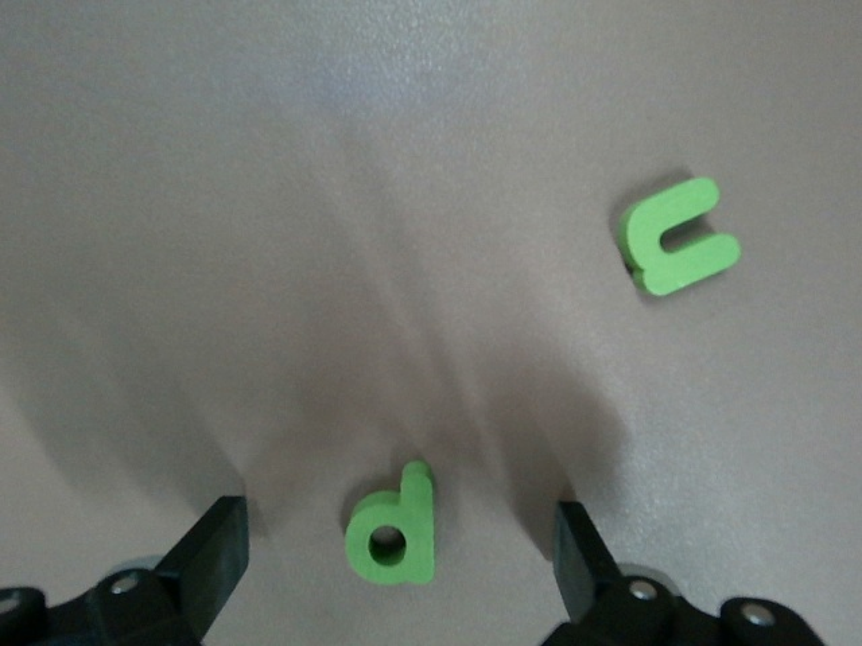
1. how far is the hand from the green letter at column 408, row 510 at the finger tips
Roughly 1.1 inches
